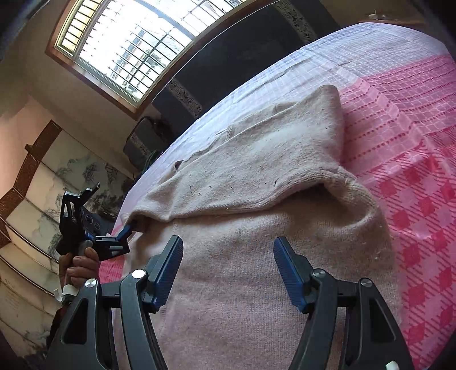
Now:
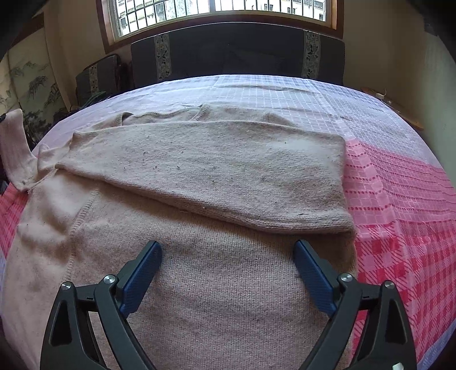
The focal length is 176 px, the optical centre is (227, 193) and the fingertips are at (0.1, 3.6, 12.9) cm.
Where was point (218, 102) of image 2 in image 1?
[241, 116]
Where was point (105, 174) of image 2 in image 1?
[172, 213]
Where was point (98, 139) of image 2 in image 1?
[164, 191]
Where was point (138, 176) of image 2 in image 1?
[190, 205]
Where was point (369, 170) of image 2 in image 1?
[380, 100]
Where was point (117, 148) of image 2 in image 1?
[175, 192]
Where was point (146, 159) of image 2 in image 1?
[193, 191]
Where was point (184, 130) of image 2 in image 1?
[211, 158]
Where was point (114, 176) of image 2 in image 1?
[176, 211]
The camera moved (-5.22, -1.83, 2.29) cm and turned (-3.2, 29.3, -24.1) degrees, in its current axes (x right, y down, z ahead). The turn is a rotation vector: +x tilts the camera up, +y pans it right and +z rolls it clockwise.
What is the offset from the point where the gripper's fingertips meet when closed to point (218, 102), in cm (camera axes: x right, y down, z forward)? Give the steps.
Same point in image 1: (241, 116)
Lens distortion: too large to triangulate
Depth by eye ≈ 27.8 cm
Right of the camera ≈ -1.5 cm
Down from the camera ≈ -16.1 cm
Offset = (right, down, depth) − fingertips = (-1.5, -16.1, 27.8) − (0.1, 3.6, 12.9) = (-1.6, -19.7, 14.9) cm
If I closed now, would that point be between the fingertips? no
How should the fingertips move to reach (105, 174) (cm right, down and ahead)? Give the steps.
Same point in image 1: (172, 213)
Lens distortion: too large to triangulate
Depth by eye ≈ 15.3 cm
Right of the camera ≈ -12.9 cm
Down from the camera ≈ -2.1 cm
Offset = (right, down, depth) − fingertips = (-12.9, -2.1, 15.3) − (0.1, 3.6, 12.9) = (-13.0, -5.7, 2.4) cm
If I closed now, would that point be between the fingertips? no
